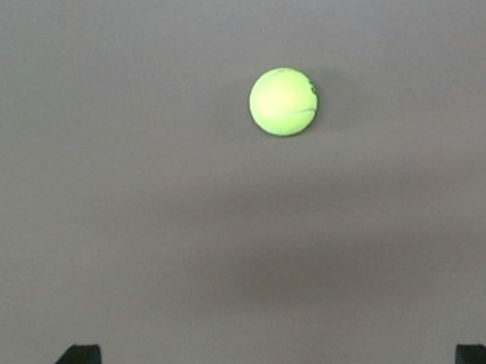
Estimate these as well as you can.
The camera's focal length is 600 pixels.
- Could you estimate how far the fuzzy yellow-green tennis ball is from the camera?
- 57.9cm
- To pick up the fuzzy yellow-green tennis ball, how wide is it across?
- 6.5cm
